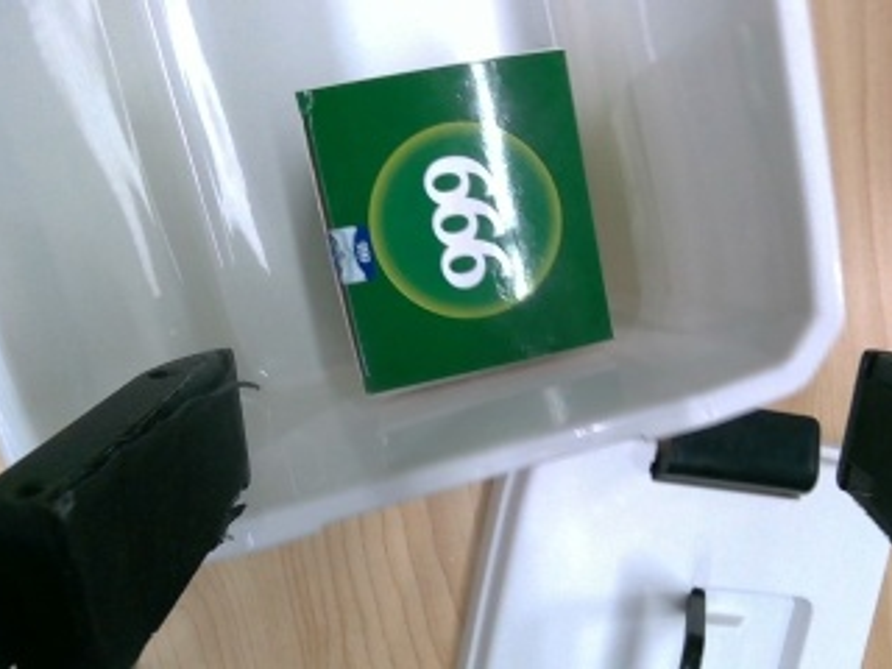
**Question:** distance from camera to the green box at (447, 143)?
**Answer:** It's about 164 millimetres away.

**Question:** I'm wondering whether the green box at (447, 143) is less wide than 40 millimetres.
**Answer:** Nope.

